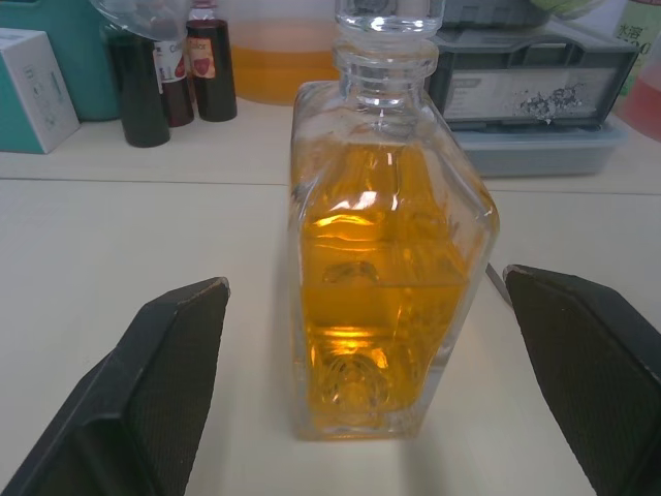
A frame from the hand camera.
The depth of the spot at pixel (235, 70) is 42.3 centimeters.
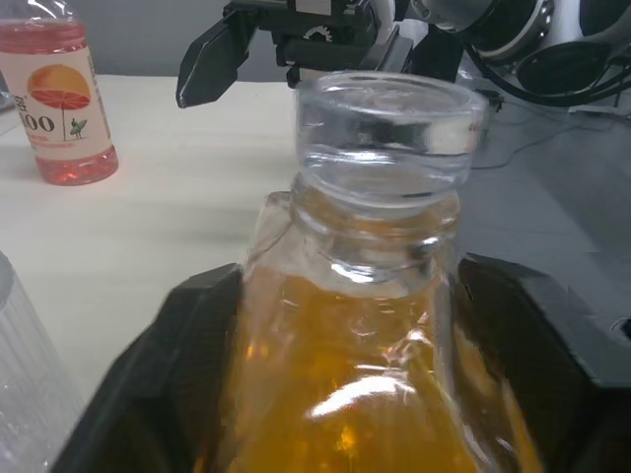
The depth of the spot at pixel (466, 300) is 8.9 centimeters.
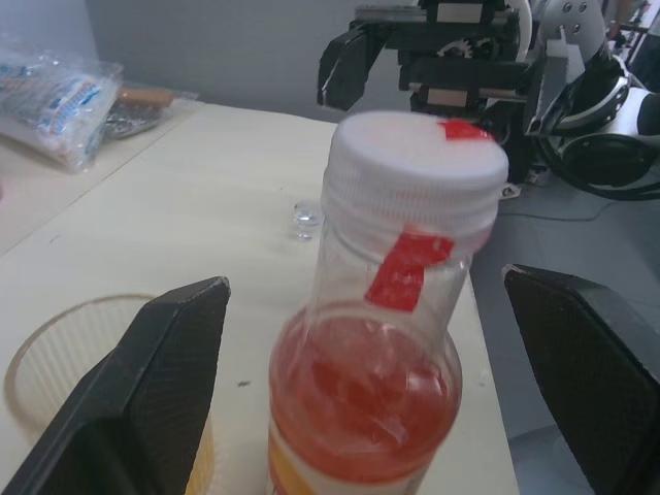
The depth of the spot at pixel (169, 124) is 58.1 centimeters.
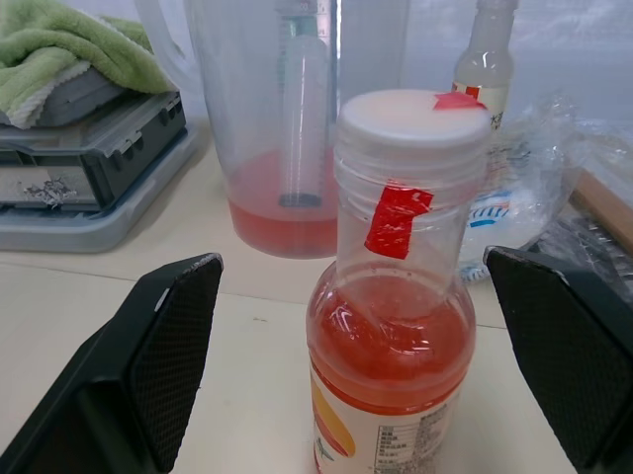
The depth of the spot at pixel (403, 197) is 8.3 centimeters.
